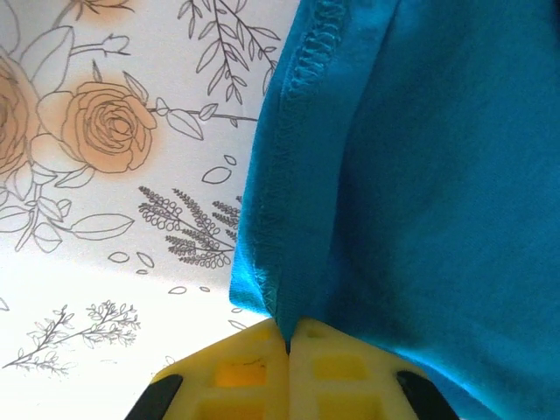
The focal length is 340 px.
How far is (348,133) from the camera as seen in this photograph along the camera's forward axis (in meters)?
0.092

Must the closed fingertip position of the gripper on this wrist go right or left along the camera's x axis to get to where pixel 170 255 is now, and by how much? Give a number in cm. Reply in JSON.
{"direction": "left", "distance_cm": 3.8}

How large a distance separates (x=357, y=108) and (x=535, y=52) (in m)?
0.047

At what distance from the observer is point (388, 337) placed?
10.2cm

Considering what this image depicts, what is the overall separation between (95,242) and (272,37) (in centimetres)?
8.2

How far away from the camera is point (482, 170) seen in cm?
9.3

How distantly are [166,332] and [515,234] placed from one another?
0.113m

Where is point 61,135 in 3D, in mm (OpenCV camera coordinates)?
(-65, -22, 100)

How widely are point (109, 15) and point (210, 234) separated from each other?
66 mm

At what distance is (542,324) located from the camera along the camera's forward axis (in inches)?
4.01

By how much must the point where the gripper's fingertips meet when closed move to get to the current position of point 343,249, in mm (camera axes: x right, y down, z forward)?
(16, -23, 6)

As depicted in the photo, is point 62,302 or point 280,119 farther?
point 62,302

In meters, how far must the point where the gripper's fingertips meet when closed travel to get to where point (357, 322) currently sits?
0.023

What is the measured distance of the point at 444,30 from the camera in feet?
0.282

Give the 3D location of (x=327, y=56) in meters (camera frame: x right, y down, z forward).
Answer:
(0.011, -0.038, 0.085)

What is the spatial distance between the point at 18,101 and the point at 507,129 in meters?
0.138

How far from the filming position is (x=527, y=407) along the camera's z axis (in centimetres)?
10.6

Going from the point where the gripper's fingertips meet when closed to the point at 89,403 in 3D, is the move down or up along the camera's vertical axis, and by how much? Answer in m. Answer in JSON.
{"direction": "down", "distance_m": 0.036}

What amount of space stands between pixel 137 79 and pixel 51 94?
2.6 cm

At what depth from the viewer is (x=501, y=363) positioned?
0.339 ft

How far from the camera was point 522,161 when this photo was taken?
0.092m

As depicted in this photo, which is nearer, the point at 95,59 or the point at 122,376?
the point at 95,59

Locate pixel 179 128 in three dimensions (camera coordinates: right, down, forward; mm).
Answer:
(-30, -24, 98)

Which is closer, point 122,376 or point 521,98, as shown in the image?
point 521,98

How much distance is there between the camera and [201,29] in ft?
0.300
